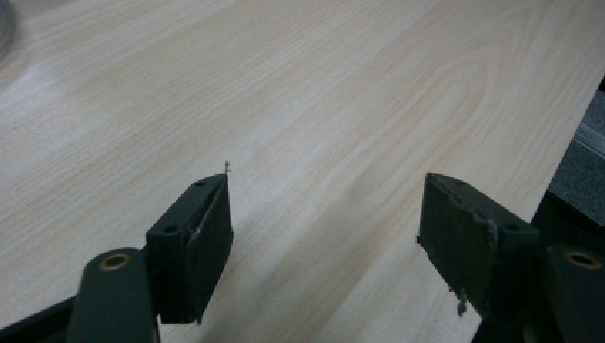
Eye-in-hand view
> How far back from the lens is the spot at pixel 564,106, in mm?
Looks like 177 mm.
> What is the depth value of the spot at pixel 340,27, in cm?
Roughly 17.8 cm.
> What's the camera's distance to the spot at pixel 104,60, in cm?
14.4 cm, roughly.
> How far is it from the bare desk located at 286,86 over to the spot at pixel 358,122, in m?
That's roughly 0.040 m.
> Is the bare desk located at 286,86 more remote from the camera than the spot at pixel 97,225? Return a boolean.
True
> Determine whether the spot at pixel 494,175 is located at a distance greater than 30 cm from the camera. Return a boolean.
False
